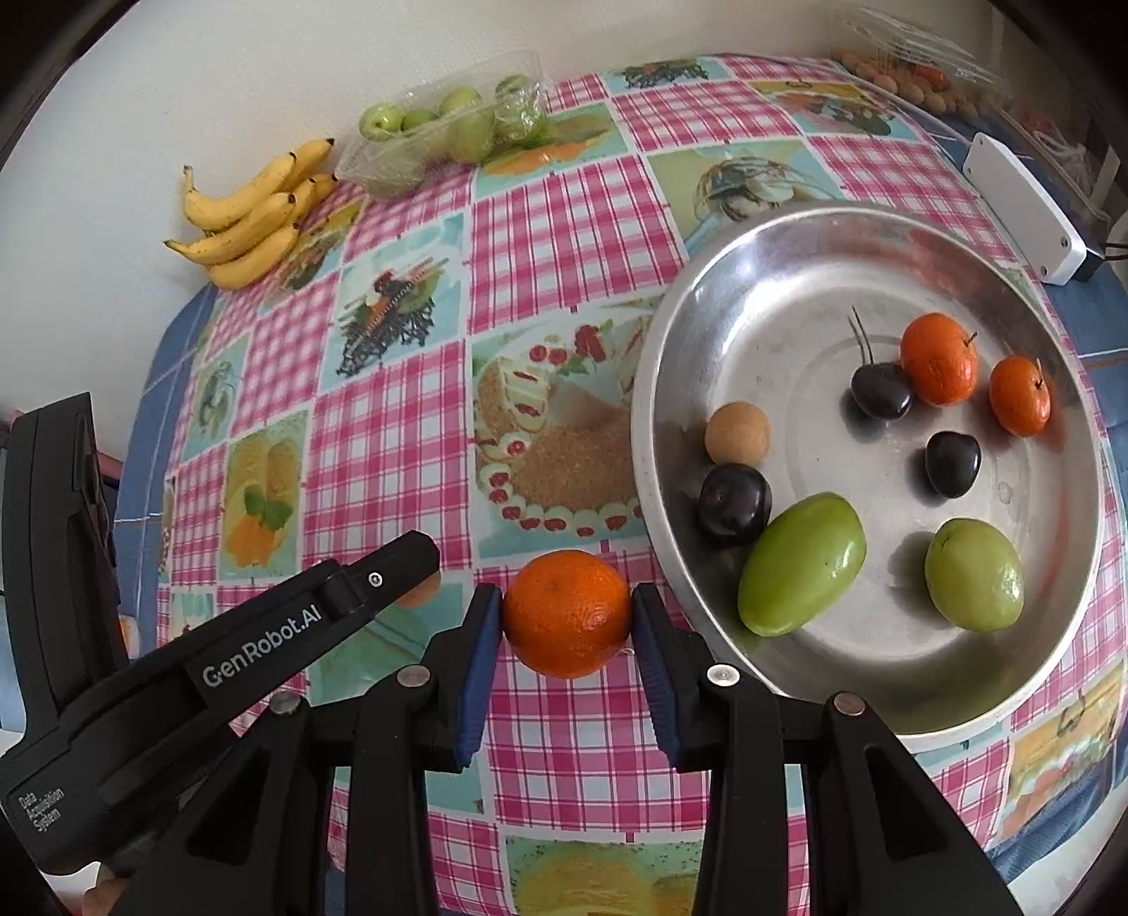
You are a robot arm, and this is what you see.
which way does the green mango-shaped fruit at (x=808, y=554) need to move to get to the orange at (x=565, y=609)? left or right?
left
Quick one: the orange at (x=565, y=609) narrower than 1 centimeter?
no
